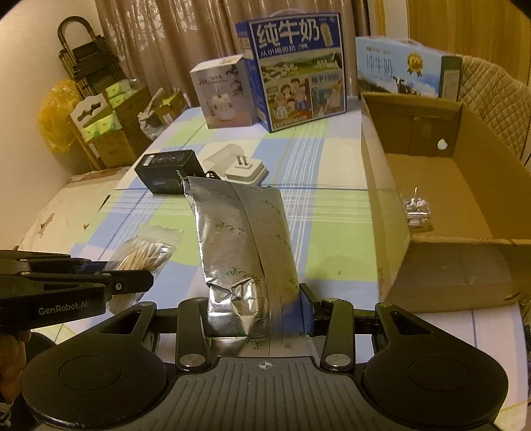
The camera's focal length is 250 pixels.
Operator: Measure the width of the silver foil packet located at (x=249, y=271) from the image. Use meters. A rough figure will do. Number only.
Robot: 0.05
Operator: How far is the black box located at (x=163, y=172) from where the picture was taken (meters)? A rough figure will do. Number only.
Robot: 0.43
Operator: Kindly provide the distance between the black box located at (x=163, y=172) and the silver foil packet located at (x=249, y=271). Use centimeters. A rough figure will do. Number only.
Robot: 38
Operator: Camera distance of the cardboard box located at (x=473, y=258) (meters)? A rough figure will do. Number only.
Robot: 0.15
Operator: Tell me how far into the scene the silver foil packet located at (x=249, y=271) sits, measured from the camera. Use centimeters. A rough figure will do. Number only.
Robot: 12
